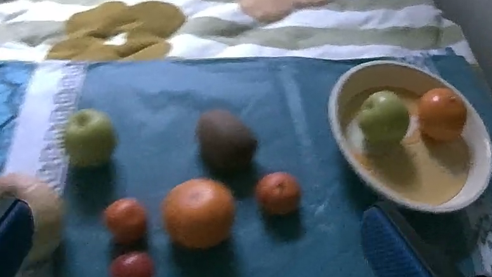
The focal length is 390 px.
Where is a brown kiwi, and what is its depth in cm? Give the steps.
Position in the image: (227, 144)
Edge pixels: (221, 109), (233, 171)
Size in the image = sqrt((233 - 221)^2 + (171 - 109)^2) = 63 px
Physical size: about 5.9 cm
Depth = focal length * physical size / size in the image = 390 * 5.9 / 63 = 36.5 cm
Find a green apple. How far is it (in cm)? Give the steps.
Position in the image: (90, 135)
Edge pixels: (90, 109), (90, 166)
Size in the image = 166 - 109 = 57 px
Physical size: about 5.0 cm
Depth = focal length * physical size / size in the image = 390 * 5.0 / 57 = 34.2 cm
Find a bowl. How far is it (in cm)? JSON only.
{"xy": [421, 173], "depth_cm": 35.0}
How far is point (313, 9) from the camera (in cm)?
87.1
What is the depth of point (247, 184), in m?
0.347
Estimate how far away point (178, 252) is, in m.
0.300
